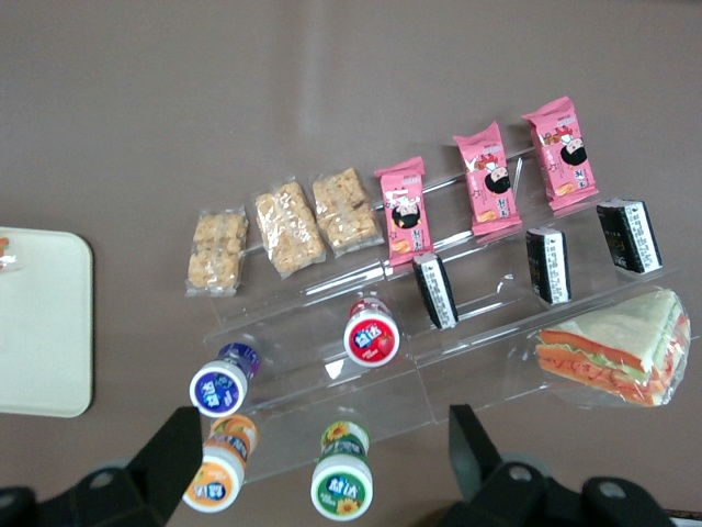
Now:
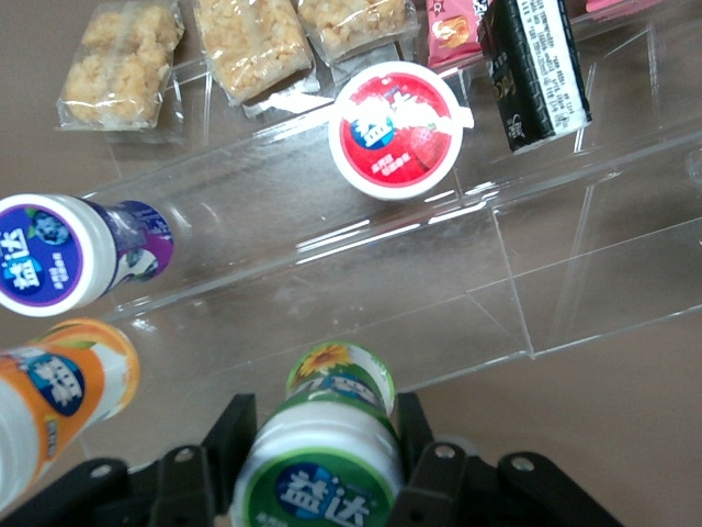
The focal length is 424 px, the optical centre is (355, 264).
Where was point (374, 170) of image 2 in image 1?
[363, 356]
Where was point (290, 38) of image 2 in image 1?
[314, 247]
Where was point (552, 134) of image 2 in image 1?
[441, 327]
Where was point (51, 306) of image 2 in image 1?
[224, 413]
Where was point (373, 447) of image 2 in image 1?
[366, 472]
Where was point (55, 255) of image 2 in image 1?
[226, 392]
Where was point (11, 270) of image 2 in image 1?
[207, 399]
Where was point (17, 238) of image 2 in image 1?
[210, 385]
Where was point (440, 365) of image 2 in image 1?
[394, 427]
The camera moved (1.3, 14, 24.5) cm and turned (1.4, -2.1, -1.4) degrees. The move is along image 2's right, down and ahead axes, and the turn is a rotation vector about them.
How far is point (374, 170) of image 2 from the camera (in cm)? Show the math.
Match in image 1: (363, 356)
Lens distortion: small
Without the rotation = (363, 356) rotated by (-1.4, 2.1, 1.4) degrees = (376, 367)
Disparity in y = 367 - 170 = 197 px
Pixels from centre = 367 - 264 = 103 px
Depth = (focal length * move down - pixels from centre * move ahead) / disparity = (424 * 14 - 103 * 24.5) / 197 = (5936 - 2523.5) / 197 = 3412.5 / 197 = 17.3 cm
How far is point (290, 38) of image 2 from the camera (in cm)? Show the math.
Match in image 1: (314, 247)
Lens distortion: small
Without the rotation = (314, 247) rotated by (-1.4, 2.1, 1.4) degrees = (330, 257)
Disparity in y = 257 - 38 = 219 px
Pixels from centre = 257 - 264 = -7 px
Depth = (focal length * move down - pixels from centre * move ahead) / disparity = (424 * 14 - (-7) * 24.5) / 219 = (5936 - (-171.5)) / 219 = 6107.5 / 219 = 27.9 cm
